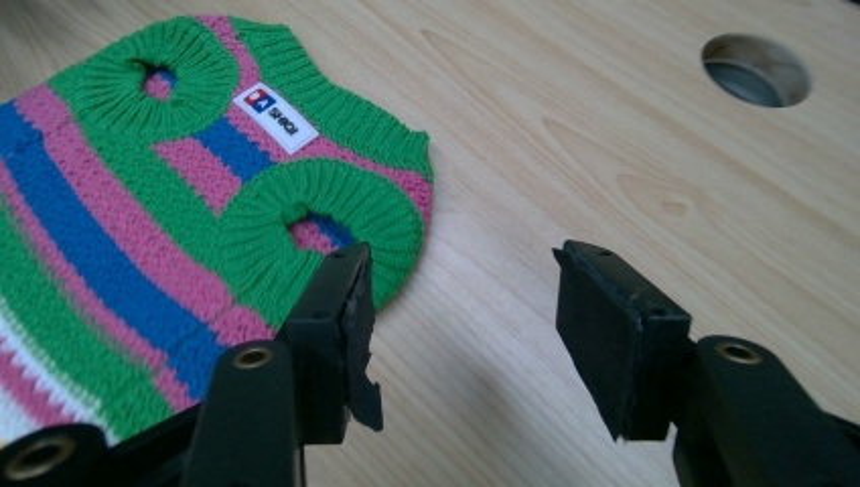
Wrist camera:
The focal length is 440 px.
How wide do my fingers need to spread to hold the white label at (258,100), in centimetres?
roughly 1.3 centimetres
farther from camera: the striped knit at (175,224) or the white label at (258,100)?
the white label
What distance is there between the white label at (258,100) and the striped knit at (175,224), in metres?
roughly 0.059 metres
